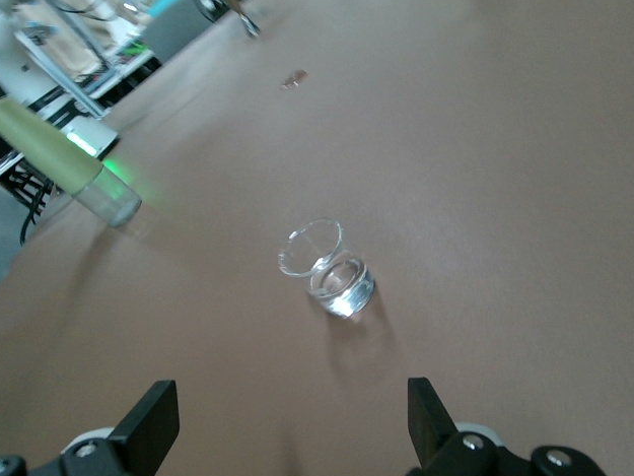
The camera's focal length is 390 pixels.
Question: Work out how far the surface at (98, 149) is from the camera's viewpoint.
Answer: 1.084 m

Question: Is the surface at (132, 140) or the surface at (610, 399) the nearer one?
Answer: The surface at (610, 399)

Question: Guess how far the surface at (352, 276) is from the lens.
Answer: 0.291 m

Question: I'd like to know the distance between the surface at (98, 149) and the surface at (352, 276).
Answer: 1.049 m

